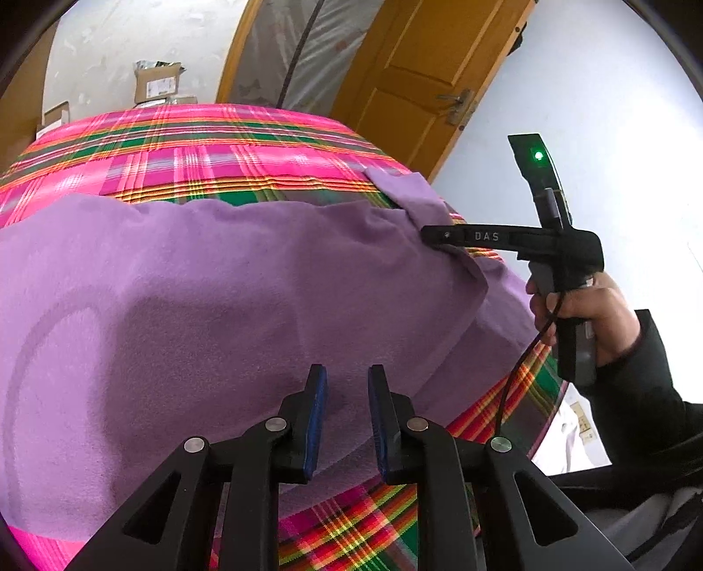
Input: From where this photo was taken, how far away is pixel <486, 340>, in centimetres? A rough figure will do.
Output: 21cm or so.
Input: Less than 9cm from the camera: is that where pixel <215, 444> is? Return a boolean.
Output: true
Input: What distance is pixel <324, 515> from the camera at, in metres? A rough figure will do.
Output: Somewhere near 0.09m.
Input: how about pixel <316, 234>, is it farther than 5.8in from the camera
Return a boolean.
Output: true
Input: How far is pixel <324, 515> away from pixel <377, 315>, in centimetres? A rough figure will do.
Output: About 12cm.
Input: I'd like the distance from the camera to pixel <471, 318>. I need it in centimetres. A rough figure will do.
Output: I'd estimate 21cm.
